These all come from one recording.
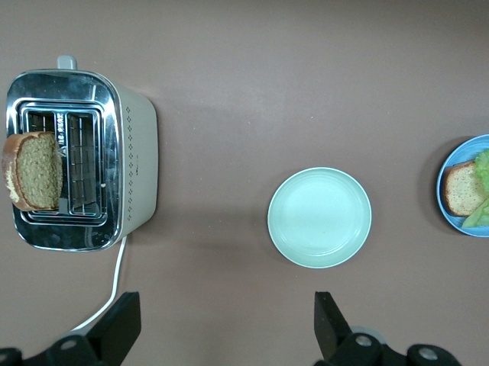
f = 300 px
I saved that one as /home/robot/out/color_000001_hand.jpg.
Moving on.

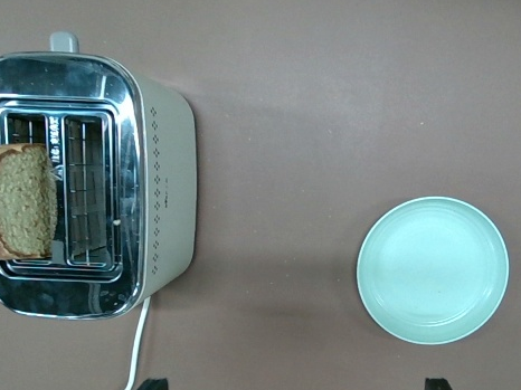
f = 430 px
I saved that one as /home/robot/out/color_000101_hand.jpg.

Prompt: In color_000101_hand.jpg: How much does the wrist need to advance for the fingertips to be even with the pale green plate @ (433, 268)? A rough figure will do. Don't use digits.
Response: Forty-two centimetres.

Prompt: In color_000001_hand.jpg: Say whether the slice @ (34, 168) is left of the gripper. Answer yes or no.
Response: Yes.

